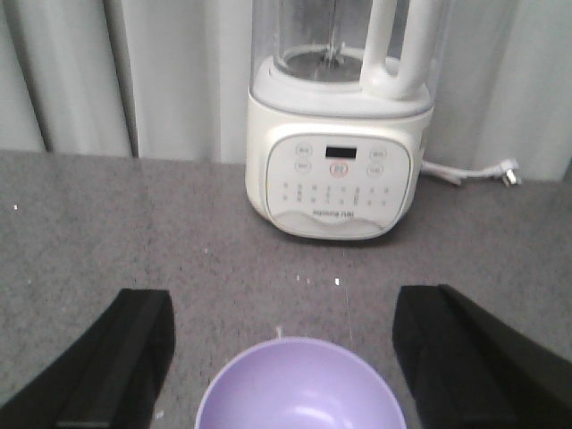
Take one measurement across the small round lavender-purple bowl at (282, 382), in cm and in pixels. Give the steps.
Actual size ~ 12.0 cm
Edge pixels: (211, 382), (384, 382)
Size in the image = 384 - 211 = 173 px
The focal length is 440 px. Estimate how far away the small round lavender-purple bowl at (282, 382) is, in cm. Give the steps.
Depth = focal length * actual size / size in the image = 440 * 12.0 / 173 = 30.5 cm
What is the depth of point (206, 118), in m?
0.633
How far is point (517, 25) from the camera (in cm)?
55.9
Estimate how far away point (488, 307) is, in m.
0.450
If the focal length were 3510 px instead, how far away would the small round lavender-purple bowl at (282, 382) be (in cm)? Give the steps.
Depth = focal length * actual size / size in the image = 3510 * 12.0 / 173 = 243.5 cm
